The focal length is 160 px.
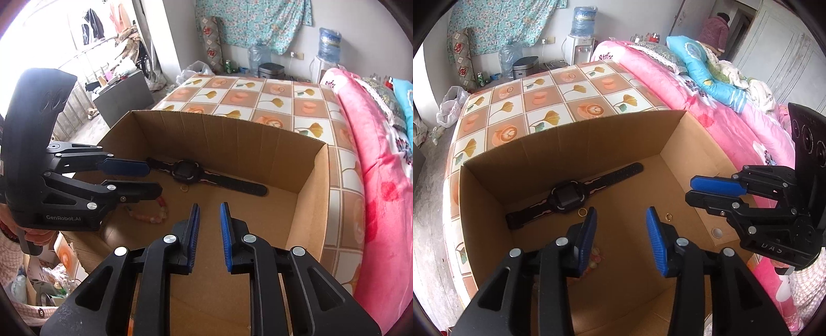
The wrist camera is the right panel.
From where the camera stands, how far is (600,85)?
1.289 ft

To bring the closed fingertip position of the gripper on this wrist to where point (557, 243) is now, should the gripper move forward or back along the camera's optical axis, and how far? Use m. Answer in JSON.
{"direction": "back", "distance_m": 0.058}

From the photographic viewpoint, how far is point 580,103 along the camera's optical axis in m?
0.335

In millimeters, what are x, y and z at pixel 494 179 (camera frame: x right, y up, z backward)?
(-139, -5, -136)

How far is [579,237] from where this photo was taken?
0.081 metres

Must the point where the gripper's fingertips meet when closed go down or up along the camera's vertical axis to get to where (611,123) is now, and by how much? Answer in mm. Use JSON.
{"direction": "up", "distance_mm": 91}

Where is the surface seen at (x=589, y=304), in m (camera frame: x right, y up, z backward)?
(-0.037, -0.165, -0.147)

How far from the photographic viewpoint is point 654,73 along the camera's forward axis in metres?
0.445

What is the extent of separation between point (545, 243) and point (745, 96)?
2.651ft

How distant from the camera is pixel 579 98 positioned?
1.140ft

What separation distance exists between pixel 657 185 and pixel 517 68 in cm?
156.0

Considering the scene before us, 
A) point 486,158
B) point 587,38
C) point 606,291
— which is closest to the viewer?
point 486,158

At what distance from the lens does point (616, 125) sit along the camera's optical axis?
177 millimetres

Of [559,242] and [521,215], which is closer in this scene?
[559,242]

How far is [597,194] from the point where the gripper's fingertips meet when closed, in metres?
0.106

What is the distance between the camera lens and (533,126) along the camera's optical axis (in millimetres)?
272

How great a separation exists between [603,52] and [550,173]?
0.673m

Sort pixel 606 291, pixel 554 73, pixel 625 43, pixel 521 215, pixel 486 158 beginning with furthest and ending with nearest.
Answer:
pixel 625 43
pixel 554 73
pixel 521 215
pixel 606 291
pixel 486 158

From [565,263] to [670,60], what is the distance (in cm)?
69.8

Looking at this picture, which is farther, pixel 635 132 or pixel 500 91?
pixel 500 91

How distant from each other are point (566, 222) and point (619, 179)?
104 mm

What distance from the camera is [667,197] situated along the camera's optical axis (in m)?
0.253

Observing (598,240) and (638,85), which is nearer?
(598,240)

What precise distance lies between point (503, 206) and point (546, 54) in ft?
6.218

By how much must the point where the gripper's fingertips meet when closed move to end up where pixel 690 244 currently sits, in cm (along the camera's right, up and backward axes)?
(3.8, -0.3, 5.7)

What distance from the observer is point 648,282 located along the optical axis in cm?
17.8

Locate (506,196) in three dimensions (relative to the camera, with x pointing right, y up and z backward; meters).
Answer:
(-0.151, -0.030, -0.171)
